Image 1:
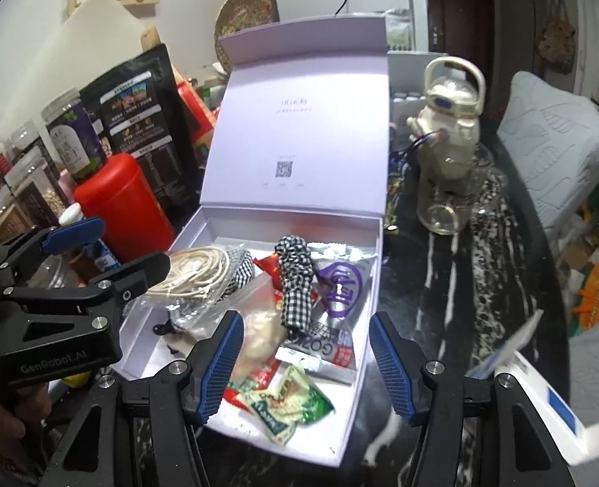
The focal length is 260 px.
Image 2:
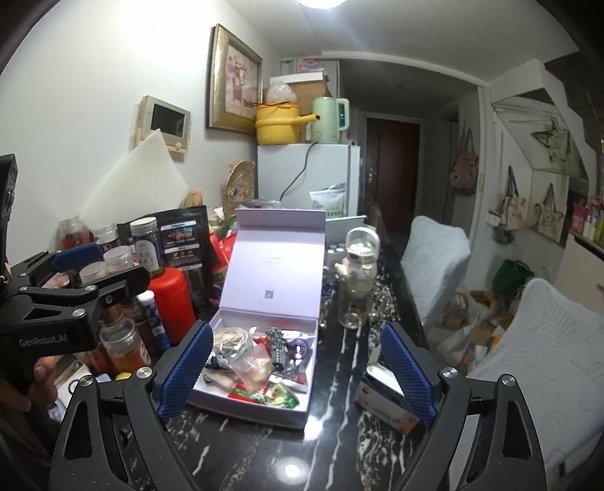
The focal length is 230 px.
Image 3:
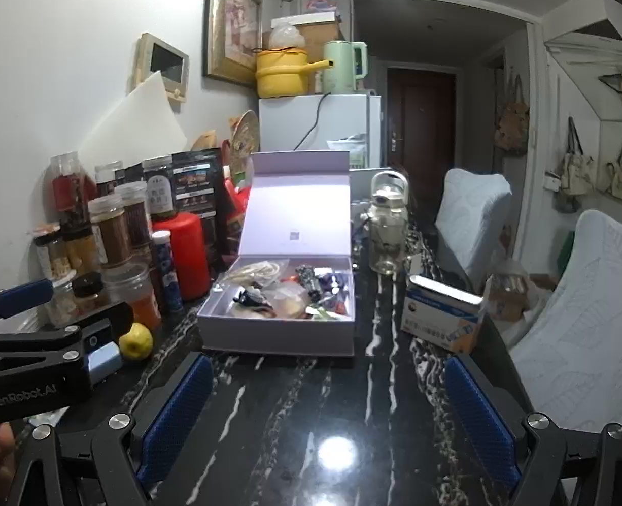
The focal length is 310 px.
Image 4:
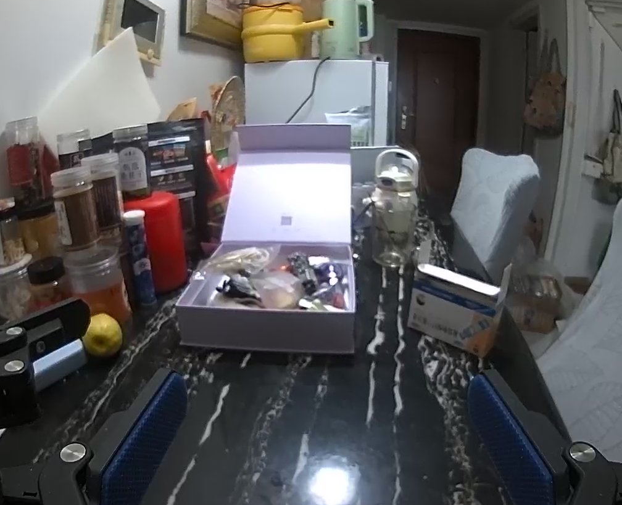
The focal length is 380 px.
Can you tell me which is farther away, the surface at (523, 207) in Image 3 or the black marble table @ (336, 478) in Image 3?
The surface at (523, 207) in Image 3.
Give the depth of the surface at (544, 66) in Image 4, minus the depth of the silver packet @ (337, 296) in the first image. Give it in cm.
179.6 cm.
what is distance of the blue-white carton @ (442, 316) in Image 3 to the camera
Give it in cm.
40.5 cm.
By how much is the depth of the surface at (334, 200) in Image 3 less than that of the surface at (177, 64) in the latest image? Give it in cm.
27.8 cm.
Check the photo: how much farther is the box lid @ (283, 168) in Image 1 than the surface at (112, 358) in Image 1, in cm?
20.4 cm.
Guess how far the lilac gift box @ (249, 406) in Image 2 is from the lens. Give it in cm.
28.4 cm.
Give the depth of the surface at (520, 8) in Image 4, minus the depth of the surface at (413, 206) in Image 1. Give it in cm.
192.4 cm.
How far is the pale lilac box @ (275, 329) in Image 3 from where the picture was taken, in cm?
41.0 cm.
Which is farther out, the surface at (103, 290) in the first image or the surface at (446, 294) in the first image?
The surface at (446, 294) in the first image.
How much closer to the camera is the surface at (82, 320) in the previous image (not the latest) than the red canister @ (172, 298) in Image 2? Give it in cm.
30.0 cm.
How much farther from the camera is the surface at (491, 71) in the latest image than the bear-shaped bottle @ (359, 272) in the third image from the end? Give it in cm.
277.3 cm.
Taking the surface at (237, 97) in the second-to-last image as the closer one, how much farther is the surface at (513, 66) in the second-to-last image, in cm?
58.5 cm.
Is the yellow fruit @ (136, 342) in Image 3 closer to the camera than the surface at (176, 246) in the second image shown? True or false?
True.
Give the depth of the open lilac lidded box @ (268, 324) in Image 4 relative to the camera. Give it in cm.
44.5 cm.
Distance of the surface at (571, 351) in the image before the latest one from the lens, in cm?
43.0 cm.
